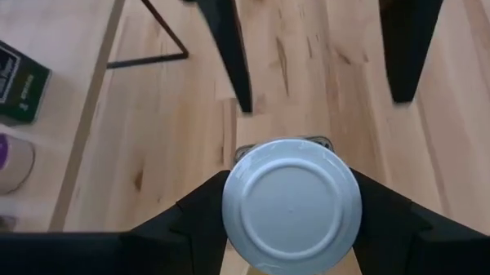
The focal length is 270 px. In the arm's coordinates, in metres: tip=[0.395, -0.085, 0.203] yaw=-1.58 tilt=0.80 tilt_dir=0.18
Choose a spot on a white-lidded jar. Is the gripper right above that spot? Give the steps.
White-lidded jar: at (17, 149)
Spot straight below the gripper: (288, 182)
Error right in the image: about -0.215 m
Error up in the image: about 0.048 m
Image right, in the arm's axes = (cos(yaw), sin(yaw)) = (cos(-1.58), sin(-1.58)) = (-0.009, -1.000)
Image up, in the arm's axes = (-sin(yaw), cos(yaw)) = (1.000, -0.009)
Move = error right * image right + error up * image up = -0.215 * (-0.009, -1.000) + 0.048 * (1.000, -0.009) = (0.050, 0.215) m
Target = tip + move = (0.395, -0.085) + (0.050, 0.215) = (0.445, 0.130) m
Distance to move = sqrt(0.050^2 + 0.215^2) = 0.221 m
Lined up (within 0.02 m)? 0.221 >= 0.02, so no
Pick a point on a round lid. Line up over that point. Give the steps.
Round lid: at (292, 197)
Spot straight below the gripper: (288, 182)
Error right in the image: about 0.003 m
Error up in the image: about -0.012 m
Image right, in the arm's axes = (cos(yaw), sin(yaw)) = (cos(-1.58), sin(-1.58)) = (-0.009, -1.000)
Image up, in the arm's axes = (-sin(yaw), cos(yaw)) = (1.000, -0.009)
Move = error right * image right + error up * image up = 0.003 * (-0.009, -1.000) + (-0.012) * (1.000, -0.009) = (-0.012, -0.003) m
Target = tip + move = (0.395, -0.085) + (-0.012, -0.003) = (0.383, -0.088) m
Distance to move = sqrt((-0.012)^2 + (-0.003)^2) = 0.012 m
Lined up before the move (within 0.02 m)? 0.012 < 0.02, so yes
